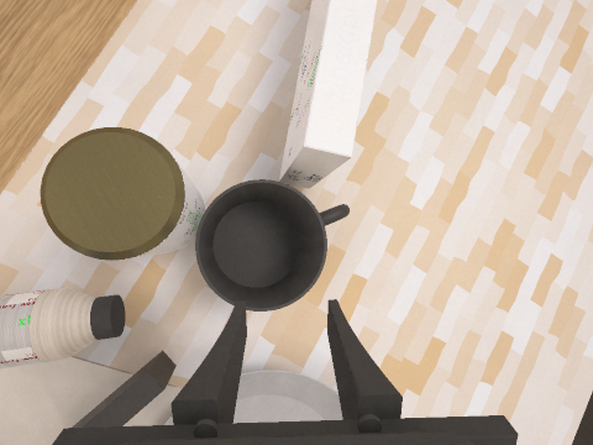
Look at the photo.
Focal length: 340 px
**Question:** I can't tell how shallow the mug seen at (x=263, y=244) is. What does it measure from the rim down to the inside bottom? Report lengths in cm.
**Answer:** Approximately 7.1cm.

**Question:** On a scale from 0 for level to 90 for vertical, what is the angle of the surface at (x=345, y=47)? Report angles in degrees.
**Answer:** Approximately 0 deg.

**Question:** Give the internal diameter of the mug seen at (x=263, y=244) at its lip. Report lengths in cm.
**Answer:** Approximately 8.2cm.

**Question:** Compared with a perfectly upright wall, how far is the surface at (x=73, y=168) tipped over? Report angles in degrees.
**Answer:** Approximately 90 deg.

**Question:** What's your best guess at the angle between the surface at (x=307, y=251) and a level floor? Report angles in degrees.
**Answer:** Approximately 85 deg.

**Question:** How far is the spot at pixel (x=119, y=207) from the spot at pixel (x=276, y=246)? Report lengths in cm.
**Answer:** Approximately 15.0cm.

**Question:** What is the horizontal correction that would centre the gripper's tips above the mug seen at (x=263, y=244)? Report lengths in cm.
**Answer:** Approximately 2.8cm.

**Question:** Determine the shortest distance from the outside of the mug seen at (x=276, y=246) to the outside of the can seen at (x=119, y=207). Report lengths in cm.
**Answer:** Approximately 0.4cm.

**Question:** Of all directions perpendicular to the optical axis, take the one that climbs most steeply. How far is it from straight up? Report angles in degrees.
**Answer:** Approximately 80 deg.

